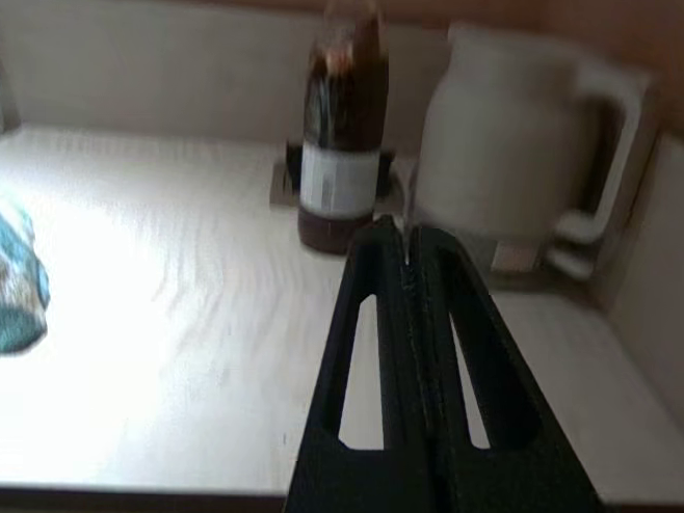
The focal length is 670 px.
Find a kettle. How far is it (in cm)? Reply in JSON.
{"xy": [509, 146], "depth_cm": 48.2}
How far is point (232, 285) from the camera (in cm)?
50.6
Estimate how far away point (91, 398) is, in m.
0.385
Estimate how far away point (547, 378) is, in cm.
44.8
